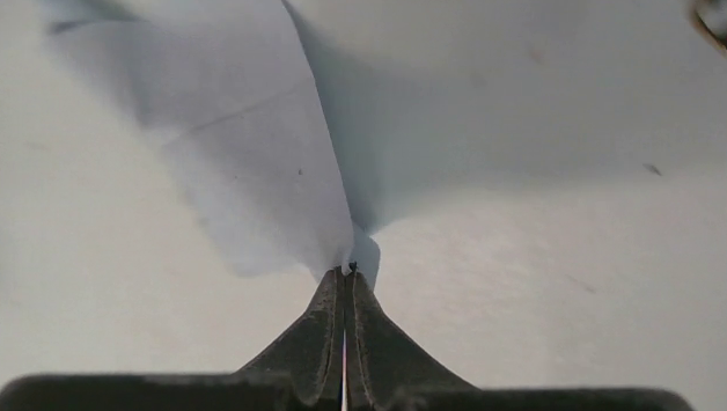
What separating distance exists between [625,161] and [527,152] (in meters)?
0.027

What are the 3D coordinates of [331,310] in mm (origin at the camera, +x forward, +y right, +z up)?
(108, -7, -23)

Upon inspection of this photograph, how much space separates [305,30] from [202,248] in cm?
10.6

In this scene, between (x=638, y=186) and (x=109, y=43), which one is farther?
(x=109, y=43)

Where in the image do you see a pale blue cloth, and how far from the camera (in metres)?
(243,139), 0.186 metres

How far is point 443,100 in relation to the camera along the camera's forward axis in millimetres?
157

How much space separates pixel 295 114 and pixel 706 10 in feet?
0.394

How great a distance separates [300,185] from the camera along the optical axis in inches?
7.26

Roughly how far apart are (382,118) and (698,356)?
12.7 cm

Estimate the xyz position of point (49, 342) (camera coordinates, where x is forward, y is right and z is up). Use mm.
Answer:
(294, -192, -83)

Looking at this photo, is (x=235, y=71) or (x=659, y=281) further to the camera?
(x=235, y=71)

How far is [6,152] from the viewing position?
239 mm

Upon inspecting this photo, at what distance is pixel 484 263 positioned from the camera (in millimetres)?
173

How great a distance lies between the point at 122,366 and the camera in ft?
0.905

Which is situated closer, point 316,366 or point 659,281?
point 316,366

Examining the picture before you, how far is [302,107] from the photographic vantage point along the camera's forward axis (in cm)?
17.3

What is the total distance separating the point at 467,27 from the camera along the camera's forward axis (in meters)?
0.147

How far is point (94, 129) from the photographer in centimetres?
21.3
